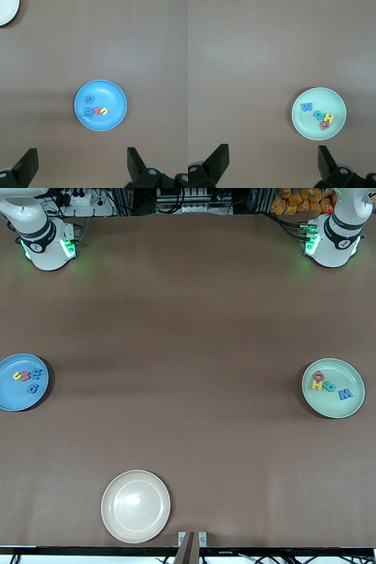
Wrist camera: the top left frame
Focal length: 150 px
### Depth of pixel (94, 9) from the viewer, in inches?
21.7 in.

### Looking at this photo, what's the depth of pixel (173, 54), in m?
0.559 m.

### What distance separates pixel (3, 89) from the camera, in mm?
601 mm.

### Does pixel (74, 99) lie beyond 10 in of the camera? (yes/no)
Yes.

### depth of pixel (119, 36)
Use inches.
22.0 in.

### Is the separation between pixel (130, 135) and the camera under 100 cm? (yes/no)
Yes.

